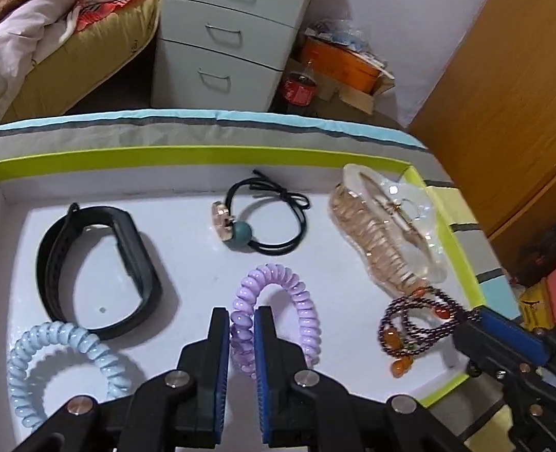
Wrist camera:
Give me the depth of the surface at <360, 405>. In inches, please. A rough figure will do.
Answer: 3 inches
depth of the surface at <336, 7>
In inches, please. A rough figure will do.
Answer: 39 inches
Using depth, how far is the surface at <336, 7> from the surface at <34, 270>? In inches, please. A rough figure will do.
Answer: 50 inches
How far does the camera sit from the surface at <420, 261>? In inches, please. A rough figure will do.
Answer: 6 inches
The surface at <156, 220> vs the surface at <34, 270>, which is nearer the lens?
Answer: The surface at <34, 270>
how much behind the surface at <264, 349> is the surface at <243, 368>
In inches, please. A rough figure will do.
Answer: 1 inch
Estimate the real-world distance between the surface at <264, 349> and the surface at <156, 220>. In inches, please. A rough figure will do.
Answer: 4 inches
